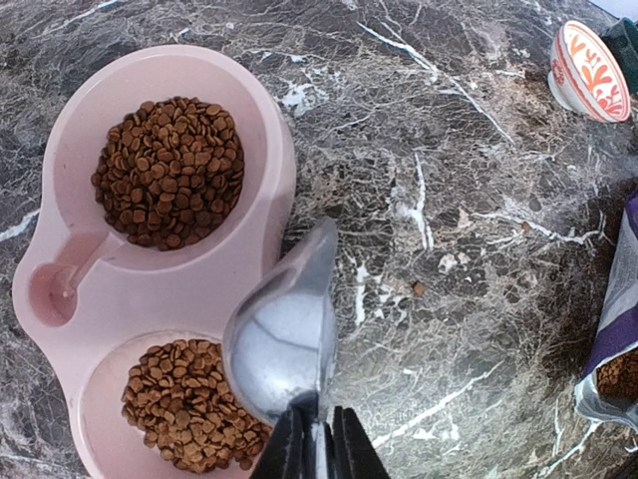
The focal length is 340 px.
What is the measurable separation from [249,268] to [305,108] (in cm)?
12.8

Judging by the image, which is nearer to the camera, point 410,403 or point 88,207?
point 88,207

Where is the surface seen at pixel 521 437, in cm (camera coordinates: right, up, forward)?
(19.1, -17.8, 23.4)

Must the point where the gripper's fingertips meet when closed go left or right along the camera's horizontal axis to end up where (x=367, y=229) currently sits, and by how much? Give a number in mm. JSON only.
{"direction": "right", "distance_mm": 35}

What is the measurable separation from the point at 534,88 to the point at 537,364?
26.8 cm

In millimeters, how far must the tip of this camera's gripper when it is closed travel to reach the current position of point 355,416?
16

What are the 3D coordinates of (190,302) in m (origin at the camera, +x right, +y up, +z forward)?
(-0.057, -0.029, 0.155)

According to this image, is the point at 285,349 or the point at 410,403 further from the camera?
the point at 410,403

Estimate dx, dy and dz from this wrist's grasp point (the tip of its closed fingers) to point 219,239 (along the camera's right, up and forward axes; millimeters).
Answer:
(-48, 55, 76)

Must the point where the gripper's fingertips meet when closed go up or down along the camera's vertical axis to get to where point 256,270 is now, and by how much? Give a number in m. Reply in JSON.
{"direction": "up", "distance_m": 0.040}

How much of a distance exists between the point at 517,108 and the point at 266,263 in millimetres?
274

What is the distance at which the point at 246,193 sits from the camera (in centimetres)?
18.8

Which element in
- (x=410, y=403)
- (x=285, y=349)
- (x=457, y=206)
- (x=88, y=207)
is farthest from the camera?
(x=457, y=206)

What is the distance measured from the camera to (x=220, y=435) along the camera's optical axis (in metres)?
0.18

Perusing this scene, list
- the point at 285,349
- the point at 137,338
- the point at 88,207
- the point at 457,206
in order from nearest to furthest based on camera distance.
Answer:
the point at 285,349
the point at 137,338
the point at 88,207
the point at 457,206

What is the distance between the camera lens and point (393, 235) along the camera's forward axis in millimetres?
229

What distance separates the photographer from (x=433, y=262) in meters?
0.23

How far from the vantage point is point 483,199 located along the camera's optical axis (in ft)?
0.81

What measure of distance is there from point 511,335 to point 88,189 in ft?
1.07

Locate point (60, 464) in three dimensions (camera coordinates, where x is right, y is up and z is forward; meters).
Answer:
(-0.189, -0.168, 0.171)

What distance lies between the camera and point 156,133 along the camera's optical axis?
18.6 cm

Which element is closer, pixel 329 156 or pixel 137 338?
pixel 137 338

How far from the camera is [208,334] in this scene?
15.5 centimetres

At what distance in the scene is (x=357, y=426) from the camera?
0.08 metres

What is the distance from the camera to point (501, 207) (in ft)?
0.81

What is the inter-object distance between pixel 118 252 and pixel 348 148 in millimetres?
162

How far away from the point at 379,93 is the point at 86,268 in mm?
228
